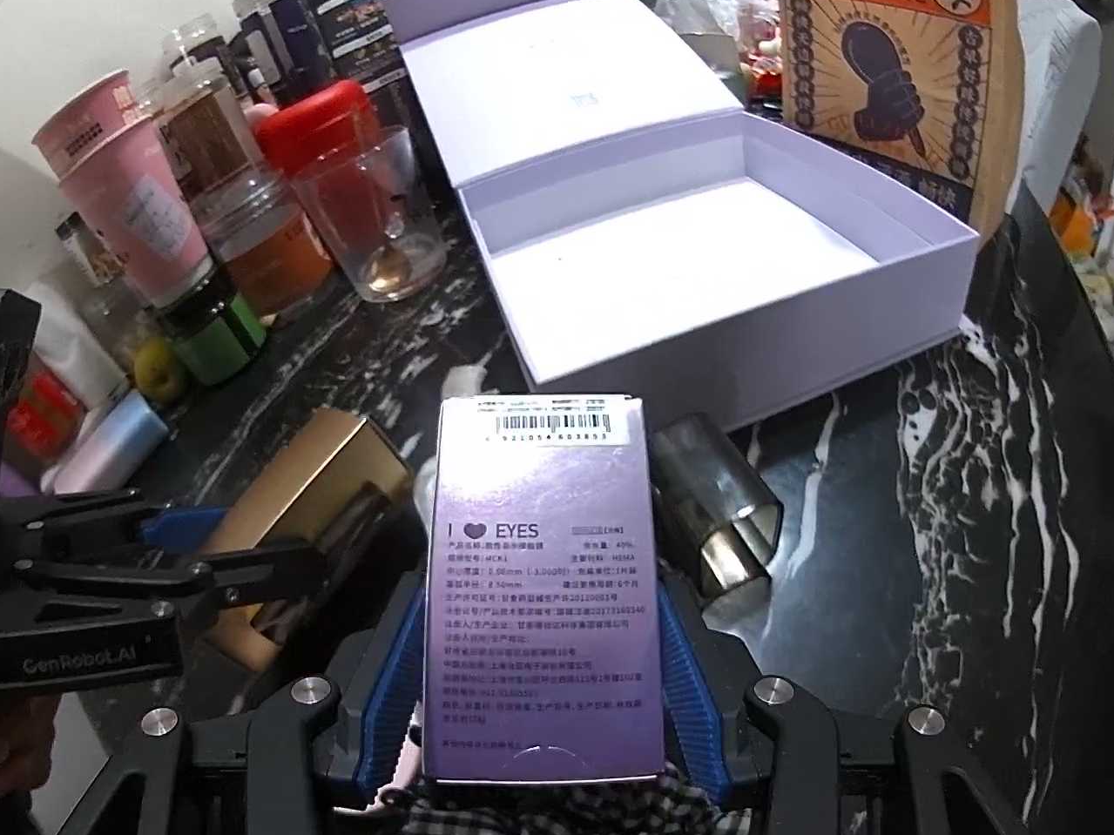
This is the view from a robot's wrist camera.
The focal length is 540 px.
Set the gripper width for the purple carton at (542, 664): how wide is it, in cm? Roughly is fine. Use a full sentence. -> To grasp the purple carton at (542, 664), the gripper must open about 5 cm.
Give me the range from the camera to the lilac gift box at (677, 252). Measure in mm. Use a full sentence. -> From the viewpoint of this photo, the lilac gift box at (677, 252) is 306 mm away.
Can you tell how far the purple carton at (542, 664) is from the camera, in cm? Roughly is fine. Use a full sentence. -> From the lens, the purple carton at (542, 664) is about 10 cm away.
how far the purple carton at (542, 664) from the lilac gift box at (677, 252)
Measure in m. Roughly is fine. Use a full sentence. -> The vector from the purple carton at (542, 664) to the lilac gift box at (677, 252) has a length of 0.27 m.
